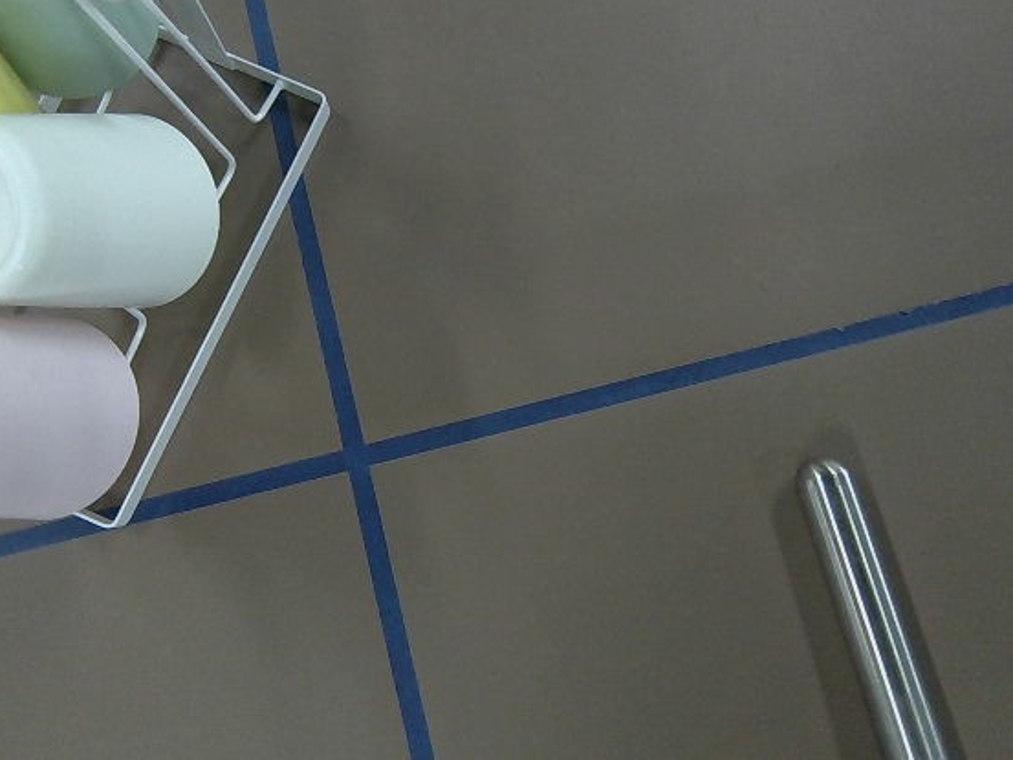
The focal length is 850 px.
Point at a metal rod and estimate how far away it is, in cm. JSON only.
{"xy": [911, 718], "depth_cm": 34.9}
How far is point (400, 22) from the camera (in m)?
0.43
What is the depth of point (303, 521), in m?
0.39
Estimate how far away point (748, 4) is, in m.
0.43
